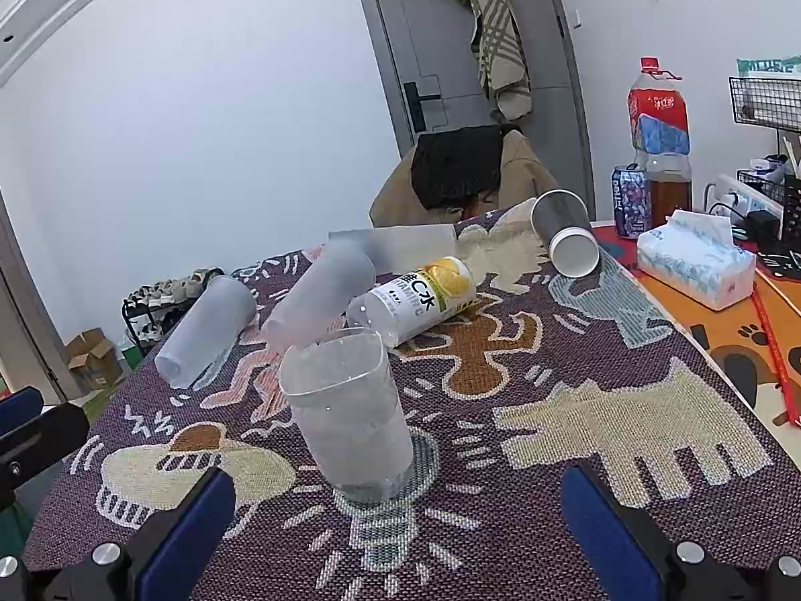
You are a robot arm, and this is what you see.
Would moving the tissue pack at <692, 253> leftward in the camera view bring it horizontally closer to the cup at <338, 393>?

yes

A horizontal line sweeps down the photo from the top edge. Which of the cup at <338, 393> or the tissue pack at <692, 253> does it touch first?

the tissue pack

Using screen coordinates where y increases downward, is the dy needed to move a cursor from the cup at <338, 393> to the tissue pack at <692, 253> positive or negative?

negative

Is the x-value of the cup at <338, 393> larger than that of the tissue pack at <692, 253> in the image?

no

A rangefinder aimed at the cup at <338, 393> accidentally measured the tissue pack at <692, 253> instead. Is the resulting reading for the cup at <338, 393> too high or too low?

too high

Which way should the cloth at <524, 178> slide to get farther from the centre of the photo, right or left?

right

